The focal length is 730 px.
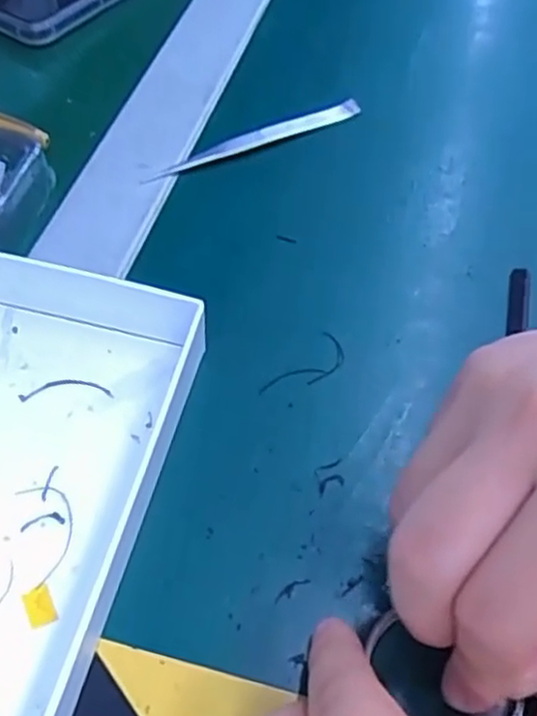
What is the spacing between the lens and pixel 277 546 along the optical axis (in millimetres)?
222

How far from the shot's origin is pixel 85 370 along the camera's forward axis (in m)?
0.26

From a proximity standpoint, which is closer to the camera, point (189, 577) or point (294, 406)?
point (189, 577)

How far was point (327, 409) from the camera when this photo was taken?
0.25m

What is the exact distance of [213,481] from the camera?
9.21 inches

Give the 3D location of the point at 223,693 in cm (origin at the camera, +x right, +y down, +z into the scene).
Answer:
(-1.2, 9.2, 19.6)

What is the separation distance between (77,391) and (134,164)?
12.2 cm

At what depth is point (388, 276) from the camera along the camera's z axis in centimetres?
29.0

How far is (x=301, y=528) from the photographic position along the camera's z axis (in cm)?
22.5

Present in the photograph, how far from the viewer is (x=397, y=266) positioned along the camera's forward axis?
0.29 metres

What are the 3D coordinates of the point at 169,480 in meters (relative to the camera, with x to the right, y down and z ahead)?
(-0.032, 0.039, 0.233)

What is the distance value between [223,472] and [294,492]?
0.02 m

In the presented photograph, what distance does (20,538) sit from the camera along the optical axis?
0.715 feet

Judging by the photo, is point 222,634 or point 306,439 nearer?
point 222,634

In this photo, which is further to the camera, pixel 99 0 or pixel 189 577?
pixel 99 0

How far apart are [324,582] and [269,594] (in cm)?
1.7

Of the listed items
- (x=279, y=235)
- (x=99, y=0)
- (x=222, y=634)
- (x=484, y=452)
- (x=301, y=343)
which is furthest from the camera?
(x=99, y=0)

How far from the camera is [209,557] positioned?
21.9 centimetres

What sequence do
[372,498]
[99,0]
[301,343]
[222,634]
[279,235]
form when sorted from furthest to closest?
1. [99,0]
2. [279,235]
3. [301,343]
4. [372,498]
5. [222,634]

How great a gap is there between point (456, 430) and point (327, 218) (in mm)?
150

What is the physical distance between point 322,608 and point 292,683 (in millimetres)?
23

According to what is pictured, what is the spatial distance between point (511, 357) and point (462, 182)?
0.509 ft

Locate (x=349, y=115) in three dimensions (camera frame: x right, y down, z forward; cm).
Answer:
(3.9, -11.4, 34.6)
